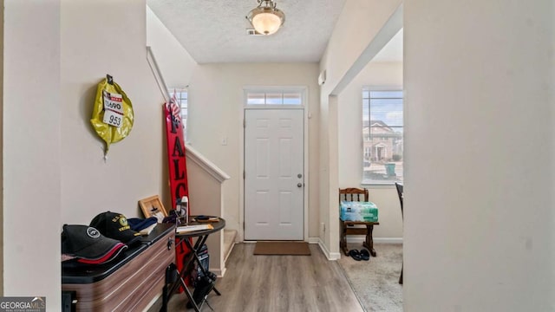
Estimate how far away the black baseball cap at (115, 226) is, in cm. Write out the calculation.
Edges: (91, 219), (140, 240)
True size ≈ 28.8 cm
Size in the image = √((140 − 91)² + (240 − 219)²) = 53 px
Focal length ≈ 260 px
Depth = focal length × true size / size in the image = 260 × 28.8 / 53 = 141.3 cm
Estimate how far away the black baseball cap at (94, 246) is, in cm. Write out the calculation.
Edges: (62, 227), (126, 248)
True size ≈ 30.3 cm
Size in the image = √((126 − 62)² + (248 − 227)²) = 67 px
Depth = focal length × true size / size in the image = 260 × 30.3 / 67 = 117.6 cm
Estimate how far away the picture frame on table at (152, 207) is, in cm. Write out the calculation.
Edges: (148, 196), (159, 222)
True size ≈ 24.0 cm
Size in the image = √((159 − 148)² + (222 − 196)²) = 28 px
Depth = focal length × true size / size in the image = 260 × 24.0 / 28 = 222.9 cm
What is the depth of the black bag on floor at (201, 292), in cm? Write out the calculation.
Edges: (213, 273), (187, 308)
True size ≈ 38.6 cm
Size in the image = √((213 − 187)² + (308 − 273)²) = 44 px
Depth = focal length × true size / size in the image = 260 × 38.6 / 44 = 228.1 cm
